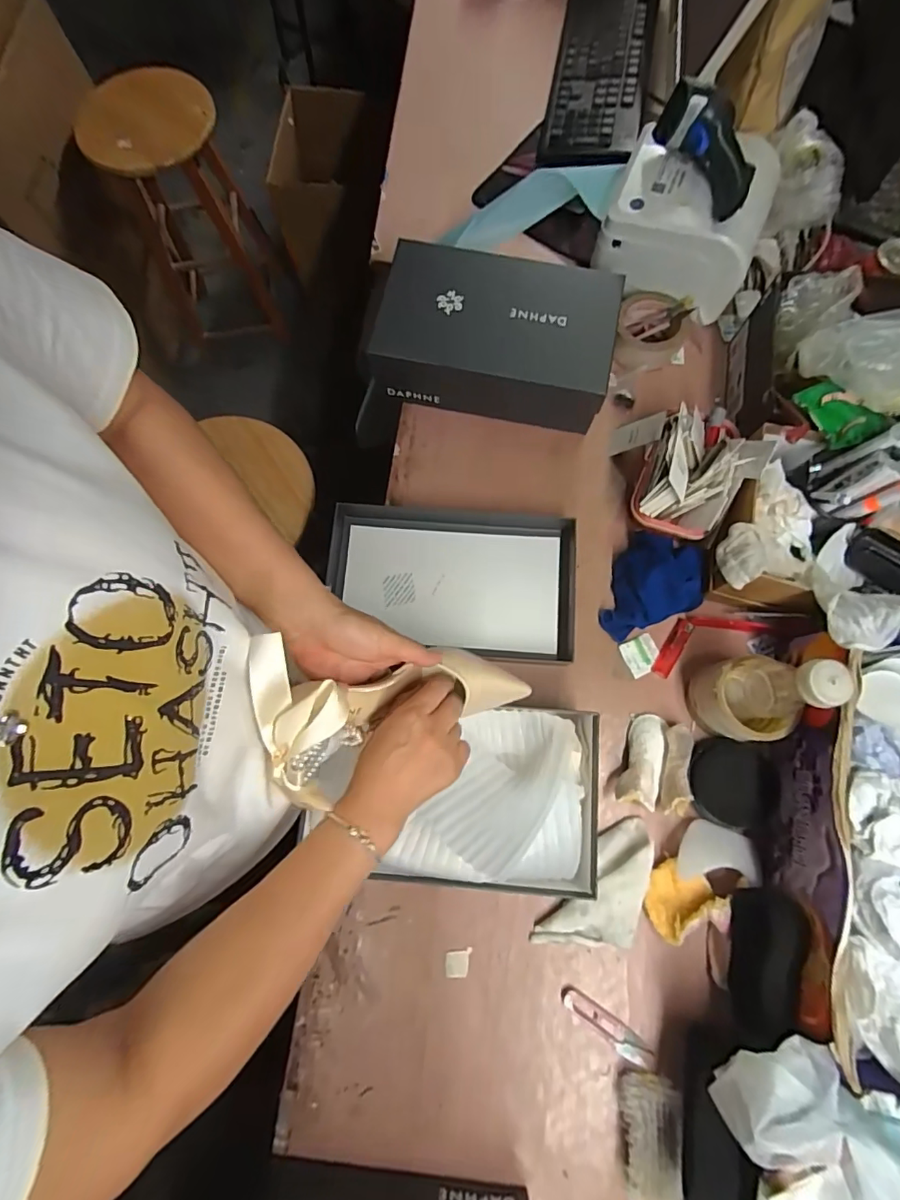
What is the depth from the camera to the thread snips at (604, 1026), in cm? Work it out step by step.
Opposite edges: (564, 987), (654, 1068)
Actual size parallel to the image plane ≈ 12.7 cm
Size in pixels = √((654 - 564)² + (1068 - 987)²) = 121 px
Focal length ≈ 510 px
Depth = focal length · actual size / size in pixels = 510 · 12.7 / 121 = 53.5 cm
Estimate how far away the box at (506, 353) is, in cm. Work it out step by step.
Opposite edges: (363, 340), (615, 340)
Actual size parallel to the image plane ≈ 33.5 cm
Size in pixels = 615 - 363 = 252 px
Depth = focal length · actual size / size in pixels = 510 · 33.5 / 252 = 67.8 cm
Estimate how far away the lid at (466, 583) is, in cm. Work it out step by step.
Opposite edges: (325, 576), (574, 591)
Actual size parallel to the image plane ≈ 31.7 cm
Size in pixels = √((574 - 325)² + (591 - 576)²) = 249 px
Depth = focal length · actual size / size in pixels = 510 · 31.7 / 249 = 64.9 cm
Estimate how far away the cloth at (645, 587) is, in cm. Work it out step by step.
Opposite edges: (641, 530), (641, 630)
Actual size parallel to the image plane ≈ 12.1 cm
Size in pixels = 630 - 530 = 100 px
Depth = focal length · actual size / size in pixels = 510 · 12.1 / 100 = 61.7 cm
